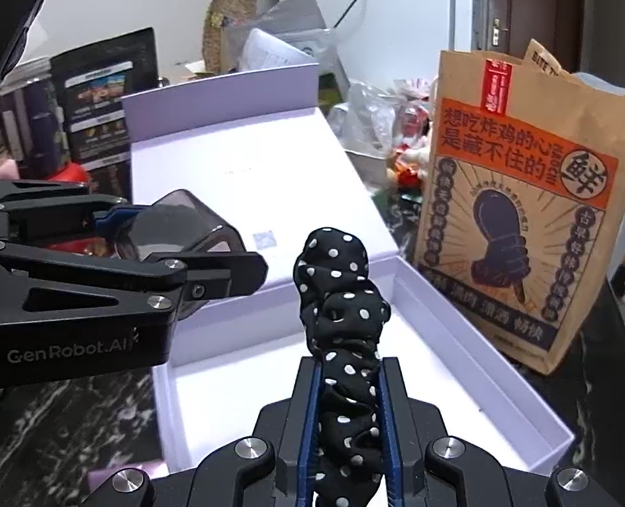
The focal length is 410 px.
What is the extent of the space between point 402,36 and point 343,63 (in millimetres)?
171

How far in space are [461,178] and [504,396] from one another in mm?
165

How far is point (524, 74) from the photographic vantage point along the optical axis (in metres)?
0.221

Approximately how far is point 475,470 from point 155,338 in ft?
0.280

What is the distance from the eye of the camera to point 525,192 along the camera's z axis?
25.8cm

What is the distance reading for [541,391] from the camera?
279mm

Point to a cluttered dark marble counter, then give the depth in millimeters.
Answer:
[46,445], 260 millimeters

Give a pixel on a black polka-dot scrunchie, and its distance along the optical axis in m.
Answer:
[341, 312], 0.120 m

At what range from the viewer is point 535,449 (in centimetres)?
21.7

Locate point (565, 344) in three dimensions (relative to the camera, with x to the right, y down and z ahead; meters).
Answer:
(0.197, 0.072, 0.270)

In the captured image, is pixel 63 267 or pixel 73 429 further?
pixel 73 429

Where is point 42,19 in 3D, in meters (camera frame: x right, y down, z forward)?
(-0.417, -0.351, 0.441)

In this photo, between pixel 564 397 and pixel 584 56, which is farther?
pixel 584 56

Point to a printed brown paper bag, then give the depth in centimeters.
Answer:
[529, 206], 25.9 centimeters

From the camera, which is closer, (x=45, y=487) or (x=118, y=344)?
(x=118, y=344)

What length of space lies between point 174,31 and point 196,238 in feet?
2.580

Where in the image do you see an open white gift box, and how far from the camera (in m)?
[490,391], 0.260 m

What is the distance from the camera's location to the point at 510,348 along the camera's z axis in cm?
30.8

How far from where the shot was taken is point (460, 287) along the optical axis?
0.330m

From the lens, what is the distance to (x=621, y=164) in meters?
0.194

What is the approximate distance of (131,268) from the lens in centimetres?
11.8
